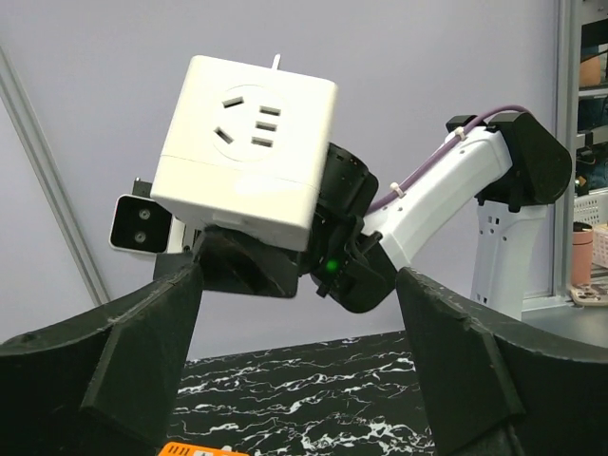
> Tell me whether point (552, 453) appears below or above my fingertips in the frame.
below
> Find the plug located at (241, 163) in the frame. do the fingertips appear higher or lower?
lower
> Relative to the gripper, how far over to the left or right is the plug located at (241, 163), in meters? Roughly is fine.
left: 0.02 m
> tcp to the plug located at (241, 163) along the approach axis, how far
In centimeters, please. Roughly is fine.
2 cm
